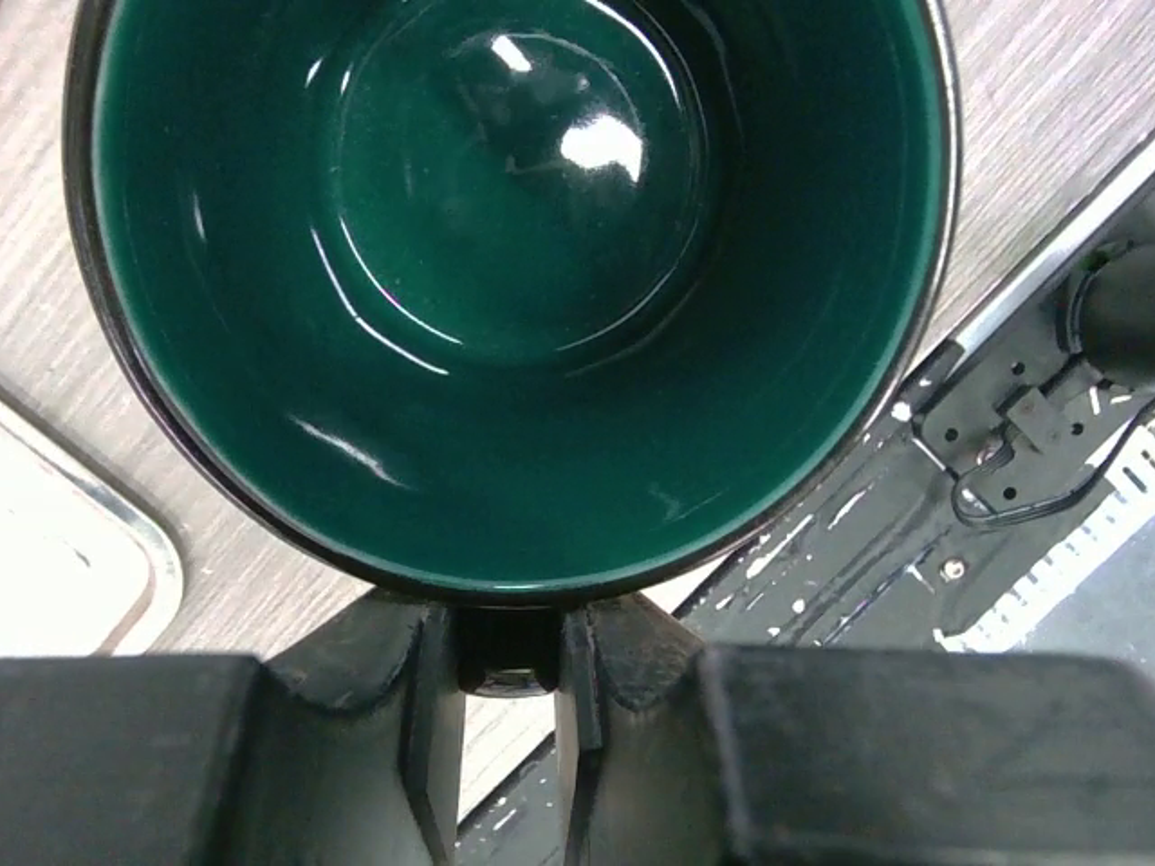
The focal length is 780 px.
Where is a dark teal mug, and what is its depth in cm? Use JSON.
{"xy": [511, 244], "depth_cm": 14.5}
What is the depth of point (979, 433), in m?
0.350
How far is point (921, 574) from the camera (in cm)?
36.8
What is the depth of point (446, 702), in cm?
10.0
